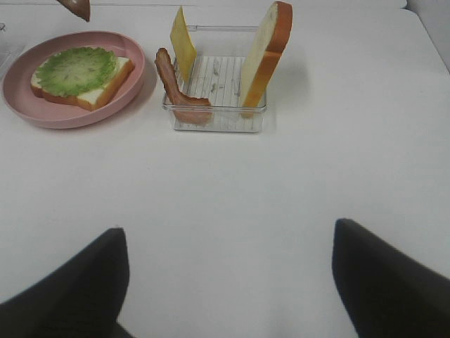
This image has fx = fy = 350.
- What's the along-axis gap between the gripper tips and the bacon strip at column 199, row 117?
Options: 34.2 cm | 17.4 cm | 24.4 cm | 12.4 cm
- 34.2 cm
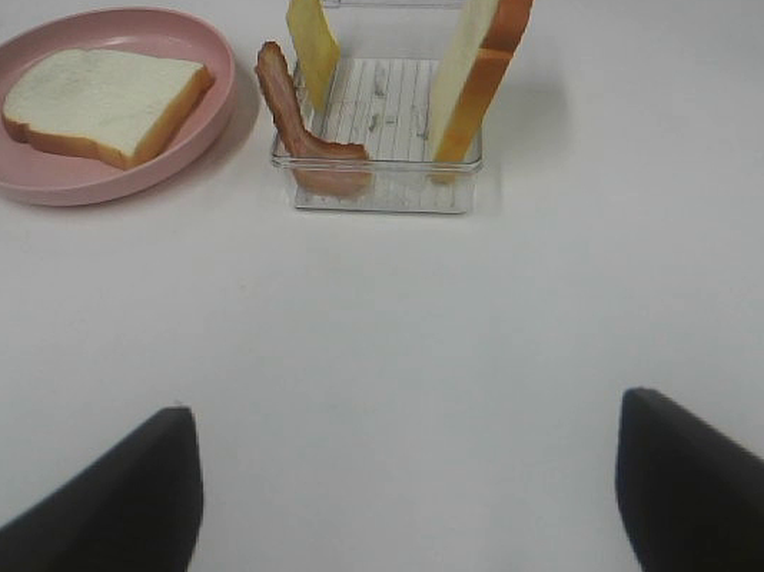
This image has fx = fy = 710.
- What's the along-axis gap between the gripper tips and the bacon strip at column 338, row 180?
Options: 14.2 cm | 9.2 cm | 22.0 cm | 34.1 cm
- 34.1 cm
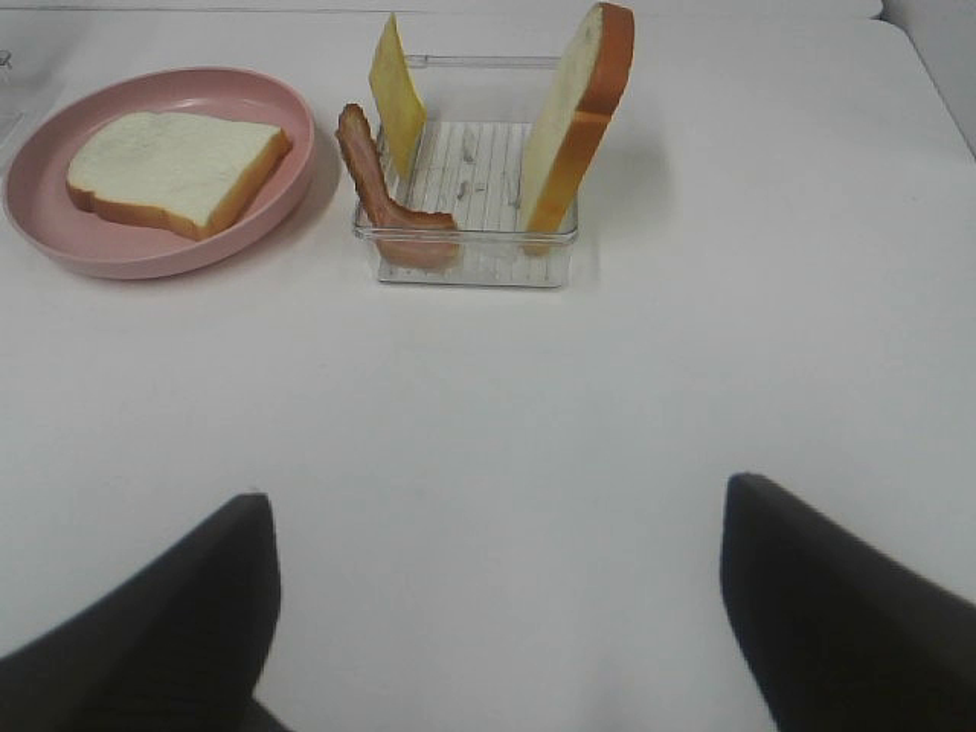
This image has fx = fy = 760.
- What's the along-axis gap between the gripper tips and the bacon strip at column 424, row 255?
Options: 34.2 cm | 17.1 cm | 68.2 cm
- 34.2 cm
